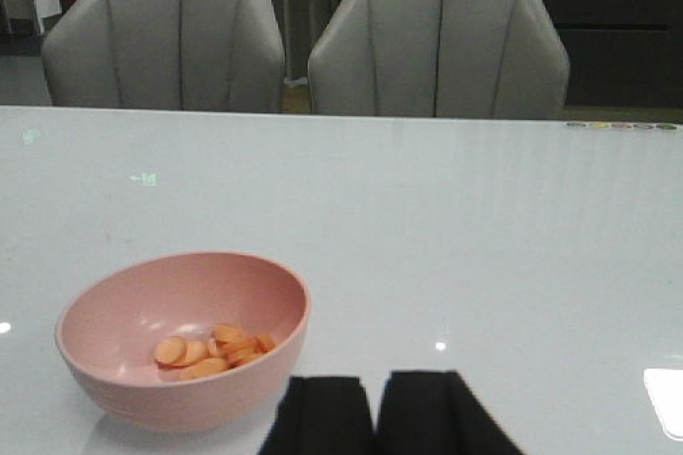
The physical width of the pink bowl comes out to 12.3 centimetres.
